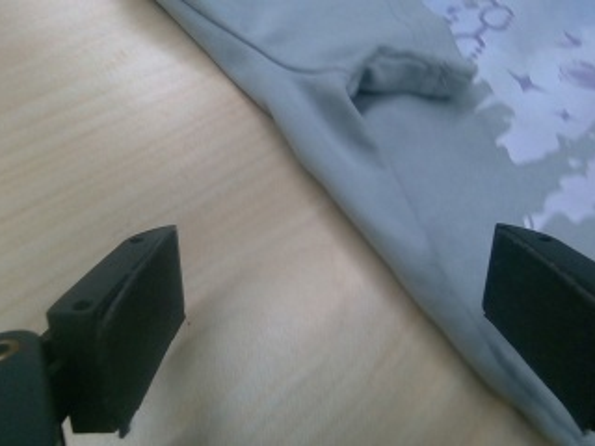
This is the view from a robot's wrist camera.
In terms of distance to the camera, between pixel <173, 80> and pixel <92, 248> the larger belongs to pixel <173, 80>.
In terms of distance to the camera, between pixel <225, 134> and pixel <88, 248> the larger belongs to pixel <225, 134>.
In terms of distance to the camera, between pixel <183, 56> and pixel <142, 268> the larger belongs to pixel <183, 56>.
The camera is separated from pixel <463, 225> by 0.13 meters.
